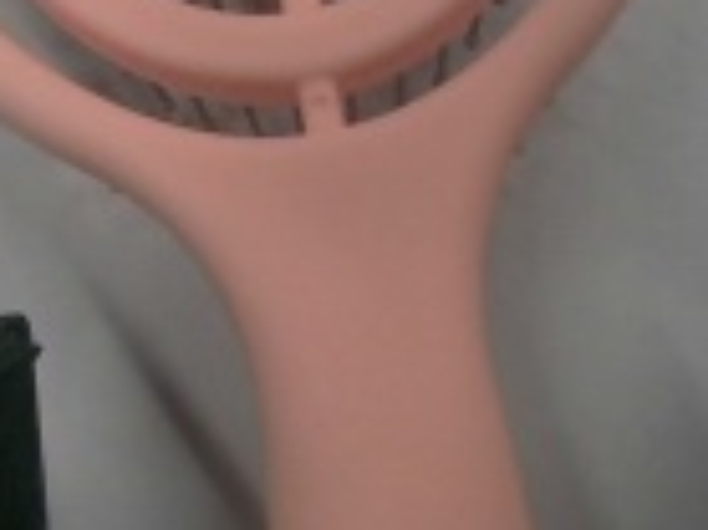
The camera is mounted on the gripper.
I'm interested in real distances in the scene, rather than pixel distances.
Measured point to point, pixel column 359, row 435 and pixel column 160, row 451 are 1.3 in apart.
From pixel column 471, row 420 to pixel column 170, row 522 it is 1.5 in.
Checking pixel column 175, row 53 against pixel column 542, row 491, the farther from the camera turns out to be pixel column 542, row 491.
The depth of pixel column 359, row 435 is 3.3 in.
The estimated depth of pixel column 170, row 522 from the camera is 4.3 in.
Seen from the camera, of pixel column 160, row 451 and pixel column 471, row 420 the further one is pixel column 160, row 451.
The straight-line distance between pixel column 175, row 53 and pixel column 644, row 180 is 2.1 in.
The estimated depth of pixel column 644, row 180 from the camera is 4.7 in.
